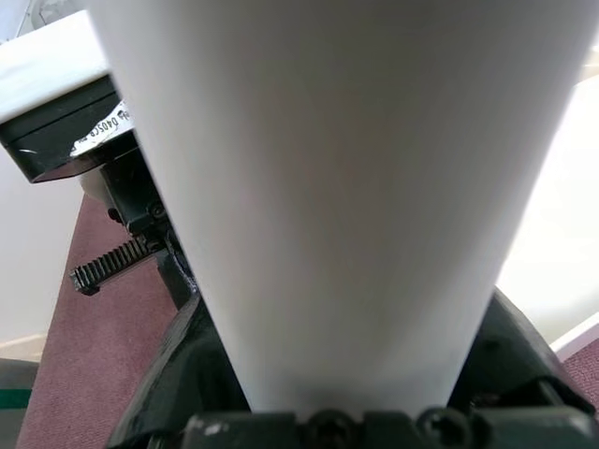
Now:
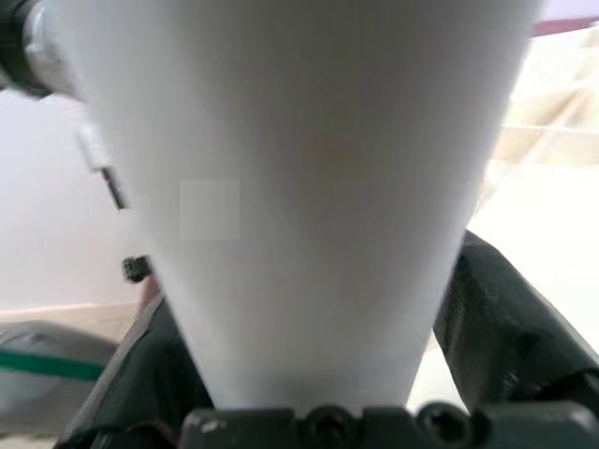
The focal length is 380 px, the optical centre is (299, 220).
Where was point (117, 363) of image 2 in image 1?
on the gripper
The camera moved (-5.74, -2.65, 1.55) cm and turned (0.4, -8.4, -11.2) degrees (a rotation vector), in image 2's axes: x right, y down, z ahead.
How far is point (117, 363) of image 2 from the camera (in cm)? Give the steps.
In image 1: it moves with the camera, so can't triangulate
Depth by eye: about 6.6 cm
